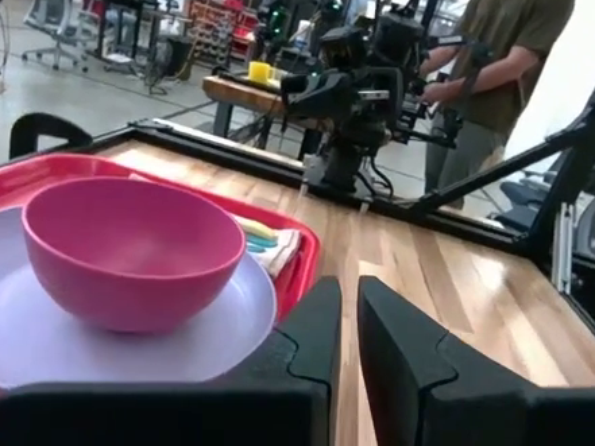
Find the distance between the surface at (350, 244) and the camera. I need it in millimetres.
607 mm
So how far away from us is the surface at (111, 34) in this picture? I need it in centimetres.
483.6 cm
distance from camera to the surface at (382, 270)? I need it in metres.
0.559 m
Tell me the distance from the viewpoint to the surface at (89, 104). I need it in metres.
3.719 m
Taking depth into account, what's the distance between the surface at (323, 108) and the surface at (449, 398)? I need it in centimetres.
57.2 cm
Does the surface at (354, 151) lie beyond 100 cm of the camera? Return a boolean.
false
